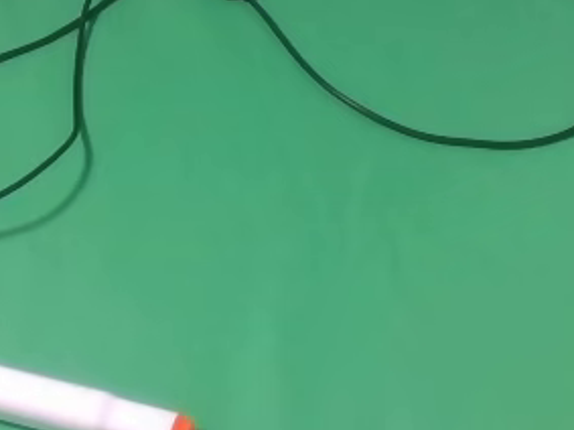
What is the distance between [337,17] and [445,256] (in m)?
0.140

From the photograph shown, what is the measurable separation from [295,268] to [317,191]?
39mm

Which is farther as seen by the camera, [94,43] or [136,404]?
[94,43]

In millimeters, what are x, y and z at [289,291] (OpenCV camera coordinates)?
(1, 27, 447)

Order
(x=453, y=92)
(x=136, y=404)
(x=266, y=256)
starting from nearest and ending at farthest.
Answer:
(x=136, y=404)
(x=266, y=256)
(x=453, y=92)

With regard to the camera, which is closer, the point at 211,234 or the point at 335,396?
the point at 335,396

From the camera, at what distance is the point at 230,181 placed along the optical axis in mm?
484

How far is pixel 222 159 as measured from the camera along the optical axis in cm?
49.2

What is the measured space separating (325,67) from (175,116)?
6.8 centimetres

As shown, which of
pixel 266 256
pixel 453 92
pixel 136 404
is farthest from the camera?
pixel 453 92

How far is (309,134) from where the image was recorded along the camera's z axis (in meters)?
0.498

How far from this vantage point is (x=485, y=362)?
0.425 m

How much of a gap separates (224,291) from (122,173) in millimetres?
73

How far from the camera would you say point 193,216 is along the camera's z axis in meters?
0.473

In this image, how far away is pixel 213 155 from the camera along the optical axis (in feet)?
1.618

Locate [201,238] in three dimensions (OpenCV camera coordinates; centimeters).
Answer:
(-3.2, 0.9, 46.6)

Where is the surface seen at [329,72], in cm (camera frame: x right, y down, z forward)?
(1.8, -6.0, 52.2)

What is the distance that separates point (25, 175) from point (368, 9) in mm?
169

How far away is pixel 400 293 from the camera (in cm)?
44.5

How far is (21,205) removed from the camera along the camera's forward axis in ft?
1.578

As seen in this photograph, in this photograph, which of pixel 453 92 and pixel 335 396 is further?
pixel 453 92

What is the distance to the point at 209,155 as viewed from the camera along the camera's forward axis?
49.3 centimetres
